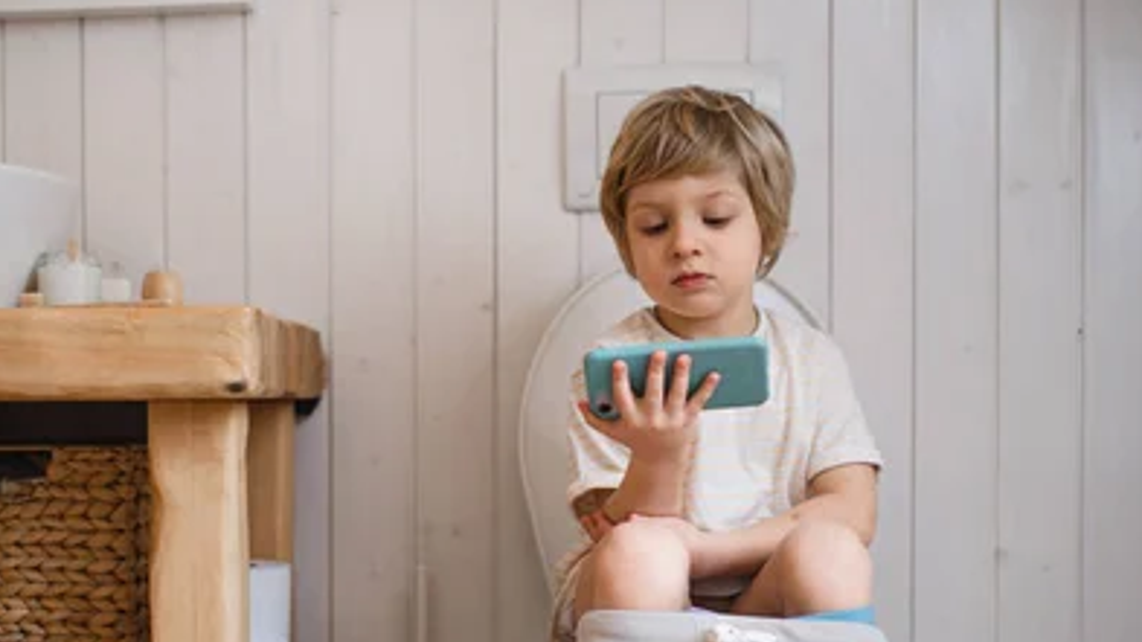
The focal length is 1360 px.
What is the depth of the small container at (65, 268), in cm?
150.0
